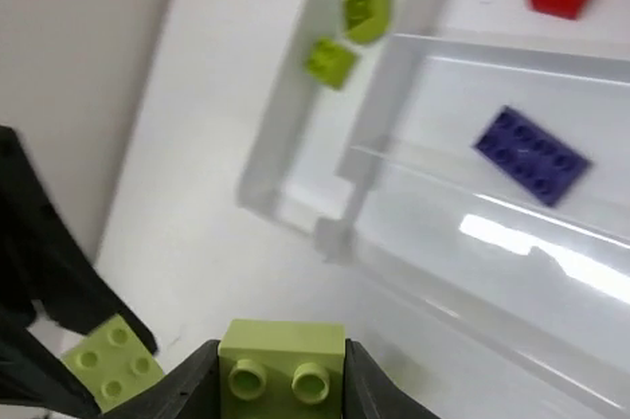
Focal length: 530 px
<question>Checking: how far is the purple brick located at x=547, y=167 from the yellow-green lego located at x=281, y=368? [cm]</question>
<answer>23.4 centimetres.</answer>
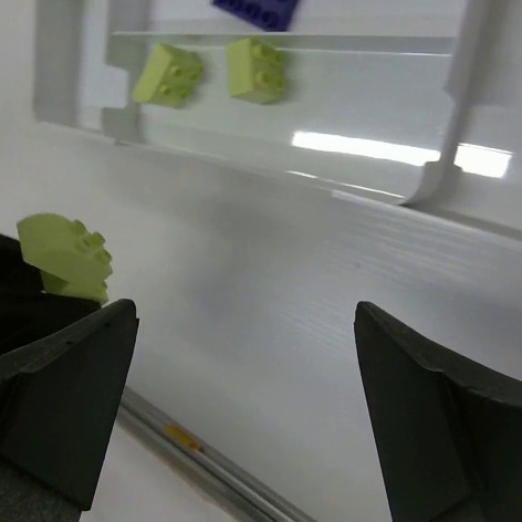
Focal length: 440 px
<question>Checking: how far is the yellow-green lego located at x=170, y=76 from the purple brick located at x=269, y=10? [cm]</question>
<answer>8.4 centimetres.</answer>
